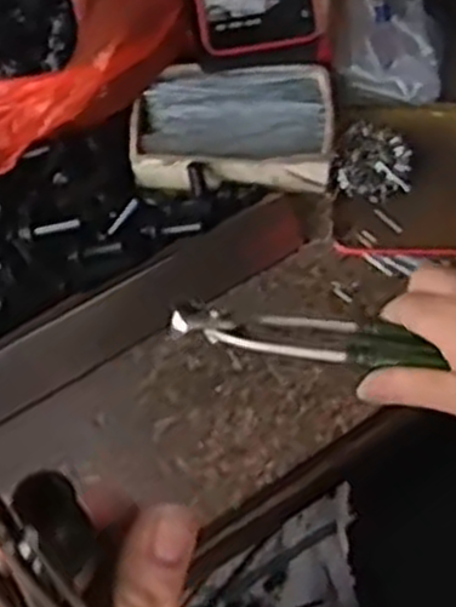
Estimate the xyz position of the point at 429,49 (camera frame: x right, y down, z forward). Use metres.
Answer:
(0.139, -0.175, 0.620)

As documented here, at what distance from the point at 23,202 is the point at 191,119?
12.2 centimetres

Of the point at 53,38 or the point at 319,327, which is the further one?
the point at 53,38

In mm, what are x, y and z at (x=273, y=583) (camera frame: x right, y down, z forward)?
(62, 367, 1288)

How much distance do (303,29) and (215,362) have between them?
22.2cm

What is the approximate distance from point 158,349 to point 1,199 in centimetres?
13.5

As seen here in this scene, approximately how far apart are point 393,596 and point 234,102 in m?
0.618

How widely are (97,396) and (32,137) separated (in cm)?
15.5

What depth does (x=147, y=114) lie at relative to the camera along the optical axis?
24.14 inches

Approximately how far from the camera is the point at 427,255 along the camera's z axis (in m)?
0.572

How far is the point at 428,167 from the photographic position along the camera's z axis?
60.9cm

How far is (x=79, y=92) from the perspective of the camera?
542 mm

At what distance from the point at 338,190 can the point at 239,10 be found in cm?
13.2

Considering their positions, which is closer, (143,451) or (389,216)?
(143,451)

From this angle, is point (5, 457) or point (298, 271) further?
point (298, 271)

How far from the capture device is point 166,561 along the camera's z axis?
0.267 m

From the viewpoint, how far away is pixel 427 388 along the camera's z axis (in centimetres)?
45.4

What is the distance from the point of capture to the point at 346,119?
0.626 meters

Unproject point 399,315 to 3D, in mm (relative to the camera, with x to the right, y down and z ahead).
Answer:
(89, 6, 480)

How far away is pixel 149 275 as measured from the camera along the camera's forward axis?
557 mm

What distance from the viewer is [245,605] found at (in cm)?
127.5
